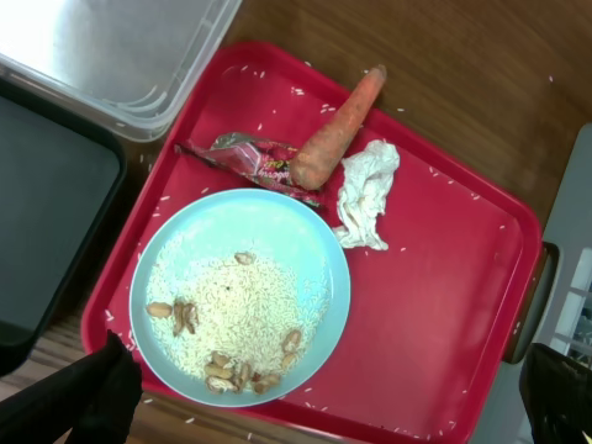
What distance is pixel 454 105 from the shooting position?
41.5 centimetres

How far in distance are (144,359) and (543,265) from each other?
42.8 centimetres

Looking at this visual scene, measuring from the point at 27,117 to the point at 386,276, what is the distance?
0.328 metres

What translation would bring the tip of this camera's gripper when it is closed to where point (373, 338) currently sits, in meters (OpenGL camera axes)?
(0.070, -0.083, -0.300)

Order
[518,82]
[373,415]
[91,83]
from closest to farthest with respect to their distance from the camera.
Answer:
[91,83] → [373,415] → [518,82]

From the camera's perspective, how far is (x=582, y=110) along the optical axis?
1.533ft

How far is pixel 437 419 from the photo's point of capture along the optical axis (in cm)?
42.3

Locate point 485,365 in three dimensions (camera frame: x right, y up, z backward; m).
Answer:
(0.213, -0.161, -0.430)

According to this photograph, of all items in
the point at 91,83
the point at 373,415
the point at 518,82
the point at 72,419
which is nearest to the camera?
the point at 72,419

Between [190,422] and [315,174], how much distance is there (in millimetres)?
240

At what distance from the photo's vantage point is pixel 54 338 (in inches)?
12.72

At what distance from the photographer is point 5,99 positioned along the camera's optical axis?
306mm

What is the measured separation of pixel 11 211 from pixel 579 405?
35.6cm

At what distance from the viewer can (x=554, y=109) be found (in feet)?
1.491

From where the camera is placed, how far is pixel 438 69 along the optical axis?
1.336ft

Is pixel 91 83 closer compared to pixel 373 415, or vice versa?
pixel 91 83

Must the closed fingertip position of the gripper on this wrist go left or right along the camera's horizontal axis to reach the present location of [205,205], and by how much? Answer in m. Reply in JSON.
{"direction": "left", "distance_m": 0.081}

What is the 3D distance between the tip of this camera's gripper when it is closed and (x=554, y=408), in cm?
4.9

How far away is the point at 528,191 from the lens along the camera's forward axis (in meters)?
0.448

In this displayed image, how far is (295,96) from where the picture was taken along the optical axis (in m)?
0.364

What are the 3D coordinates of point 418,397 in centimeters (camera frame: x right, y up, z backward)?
(13.1, -18.7, -41.4)

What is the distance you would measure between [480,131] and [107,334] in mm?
410

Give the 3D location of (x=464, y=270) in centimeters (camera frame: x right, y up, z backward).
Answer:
(18.4, -5.3, -42.3)

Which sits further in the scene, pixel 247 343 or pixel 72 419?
pixel 247 343

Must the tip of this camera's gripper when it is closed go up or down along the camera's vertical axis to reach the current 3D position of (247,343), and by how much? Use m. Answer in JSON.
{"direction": "down", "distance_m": 0.071}

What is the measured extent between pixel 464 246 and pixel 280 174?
0.218 metres

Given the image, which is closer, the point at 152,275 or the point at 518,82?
the point at 152,275
